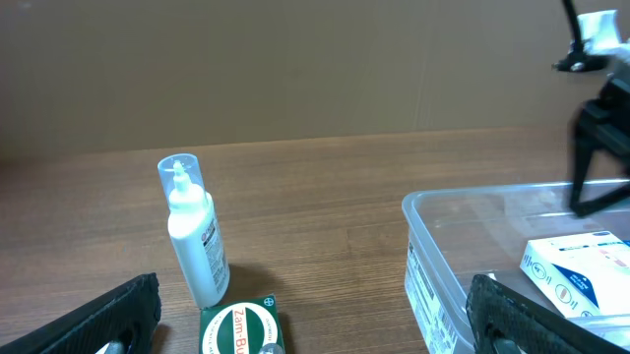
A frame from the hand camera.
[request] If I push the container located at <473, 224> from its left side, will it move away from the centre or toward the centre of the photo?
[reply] away from the centre
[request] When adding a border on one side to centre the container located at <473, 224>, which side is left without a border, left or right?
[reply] left
